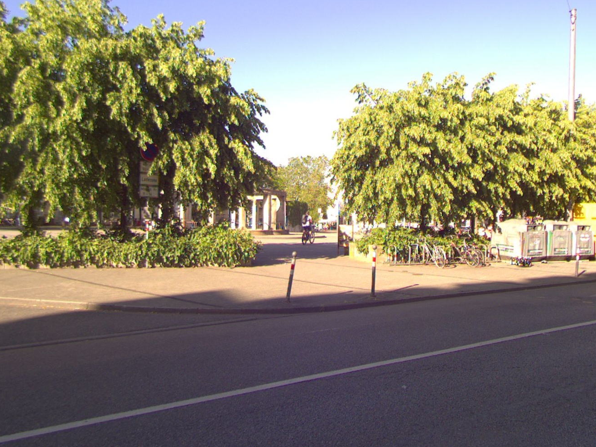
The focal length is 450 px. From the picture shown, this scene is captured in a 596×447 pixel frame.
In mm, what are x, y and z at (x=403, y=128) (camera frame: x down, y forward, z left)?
(-3178, 15366, -3680)

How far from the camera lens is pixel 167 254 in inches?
538

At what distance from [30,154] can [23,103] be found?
1333 mm

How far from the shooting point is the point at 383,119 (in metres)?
15.2

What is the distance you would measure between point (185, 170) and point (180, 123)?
4.63 ft

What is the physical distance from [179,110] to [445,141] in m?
9.53

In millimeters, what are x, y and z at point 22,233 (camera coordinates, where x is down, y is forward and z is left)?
(278, 13701, 8276)

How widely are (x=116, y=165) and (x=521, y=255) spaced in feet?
46.1

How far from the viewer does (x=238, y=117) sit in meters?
14.1

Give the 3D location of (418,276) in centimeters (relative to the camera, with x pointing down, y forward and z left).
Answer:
(139, 1212, -331)

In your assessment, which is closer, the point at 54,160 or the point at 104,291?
the point at 104,291

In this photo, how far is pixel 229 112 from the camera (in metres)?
13.9

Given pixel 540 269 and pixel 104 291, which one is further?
pixel 540 269

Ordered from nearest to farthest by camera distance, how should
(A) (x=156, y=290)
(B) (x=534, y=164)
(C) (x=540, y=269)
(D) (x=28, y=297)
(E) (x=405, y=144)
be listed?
(D) (x=28, y=297)
(A) (x=156, y=290)
(C) (x=540, y=269)
(E) (x=405, y=144)
(B) (x=534, y=164)

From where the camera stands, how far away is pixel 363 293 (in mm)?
9578

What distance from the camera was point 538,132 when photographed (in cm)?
1783

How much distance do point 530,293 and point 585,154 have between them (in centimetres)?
1281

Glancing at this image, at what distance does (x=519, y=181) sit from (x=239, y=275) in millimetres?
12999

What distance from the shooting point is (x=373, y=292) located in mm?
9789

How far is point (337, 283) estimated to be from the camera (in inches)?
427

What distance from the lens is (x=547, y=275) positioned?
1285cm

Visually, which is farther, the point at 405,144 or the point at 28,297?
the point at 405,144

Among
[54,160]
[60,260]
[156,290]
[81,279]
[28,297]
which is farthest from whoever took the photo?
[60,260]
